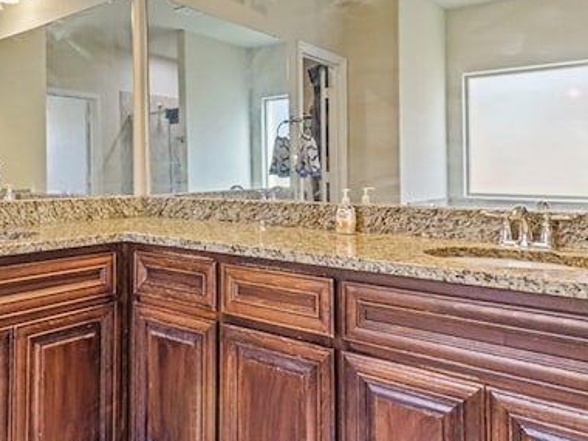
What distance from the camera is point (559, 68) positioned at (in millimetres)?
1694

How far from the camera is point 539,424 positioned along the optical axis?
124cm

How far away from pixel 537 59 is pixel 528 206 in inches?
18.4

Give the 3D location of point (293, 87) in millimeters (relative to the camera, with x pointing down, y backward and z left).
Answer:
(-579, -2283, 7)

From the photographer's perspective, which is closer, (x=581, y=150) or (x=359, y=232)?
(x=581, y=150)

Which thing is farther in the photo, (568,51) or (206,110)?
(206,110)

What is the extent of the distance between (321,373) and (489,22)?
4.17 ft

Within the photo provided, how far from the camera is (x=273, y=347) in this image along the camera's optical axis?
1624mm

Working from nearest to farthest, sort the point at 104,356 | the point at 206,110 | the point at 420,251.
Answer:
the point at 420,251 < the point at 104,356 < the point at 206,110

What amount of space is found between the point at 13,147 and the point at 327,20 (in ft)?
4.82

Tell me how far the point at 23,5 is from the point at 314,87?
1354mm

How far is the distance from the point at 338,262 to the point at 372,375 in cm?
31

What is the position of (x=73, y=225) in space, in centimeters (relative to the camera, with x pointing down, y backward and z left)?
(2, -225, 97)

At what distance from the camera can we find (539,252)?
1666 millimetres

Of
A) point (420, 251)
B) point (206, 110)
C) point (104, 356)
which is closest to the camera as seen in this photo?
point (420, 251)

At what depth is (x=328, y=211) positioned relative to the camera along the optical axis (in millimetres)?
2156

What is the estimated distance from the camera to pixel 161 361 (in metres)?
1.90

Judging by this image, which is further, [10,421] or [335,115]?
[335,115]

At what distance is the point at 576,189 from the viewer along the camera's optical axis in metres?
1.71

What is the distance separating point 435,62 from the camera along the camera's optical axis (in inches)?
76.0

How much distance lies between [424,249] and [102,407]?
1.27 m

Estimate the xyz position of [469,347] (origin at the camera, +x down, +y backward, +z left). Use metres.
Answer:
(0.29, -1.31, -0.40)

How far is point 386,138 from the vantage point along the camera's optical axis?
2048mm
